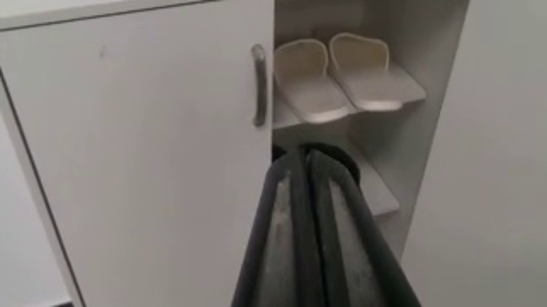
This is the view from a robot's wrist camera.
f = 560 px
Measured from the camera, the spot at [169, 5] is 509 mm away.
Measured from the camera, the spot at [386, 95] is 792 mm away.
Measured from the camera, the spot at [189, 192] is 656 mm away.
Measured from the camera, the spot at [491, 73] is 710 mm away.
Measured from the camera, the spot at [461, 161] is 802 mm away.
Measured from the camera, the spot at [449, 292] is 947 mm away.
